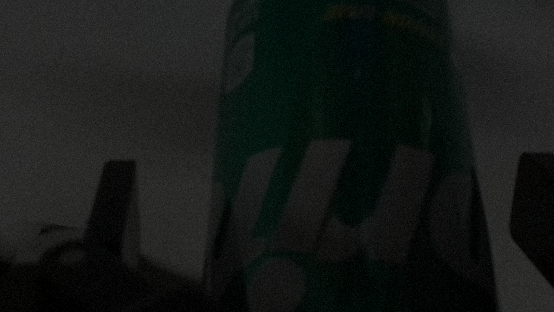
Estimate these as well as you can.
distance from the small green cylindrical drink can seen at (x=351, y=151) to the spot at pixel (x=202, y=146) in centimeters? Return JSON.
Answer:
{"value_cm": 11.4}
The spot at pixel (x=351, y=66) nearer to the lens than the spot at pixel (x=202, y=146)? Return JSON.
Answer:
{"value": true}
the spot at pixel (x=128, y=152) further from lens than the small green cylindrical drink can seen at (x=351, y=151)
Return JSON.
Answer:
{"value": true}
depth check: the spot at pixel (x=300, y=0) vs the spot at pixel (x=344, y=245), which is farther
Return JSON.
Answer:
{"value": "spot at pixel (x=300, y=0)"}
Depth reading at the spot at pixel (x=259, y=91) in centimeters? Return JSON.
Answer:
{"value_cm": 15.2}
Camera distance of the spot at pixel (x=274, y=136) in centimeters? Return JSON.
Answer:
{"value_cm": 14.3}
